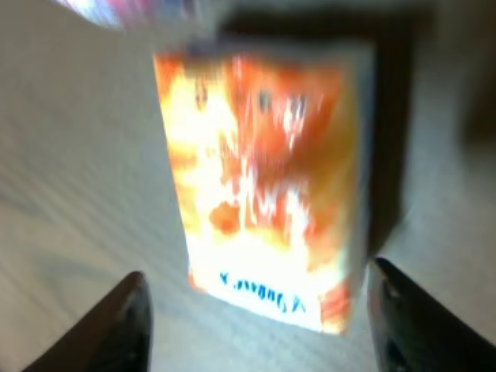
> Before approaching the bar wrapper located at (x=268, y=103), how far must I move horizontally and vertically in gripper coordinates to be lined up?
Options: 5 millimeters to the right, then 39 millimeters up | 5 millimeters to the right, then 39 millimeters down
5 millimeters to the right, then 39 millimeters up
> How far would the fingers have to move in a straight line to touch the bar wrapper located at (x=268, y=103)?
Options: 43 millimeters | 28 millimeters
43 millimeters
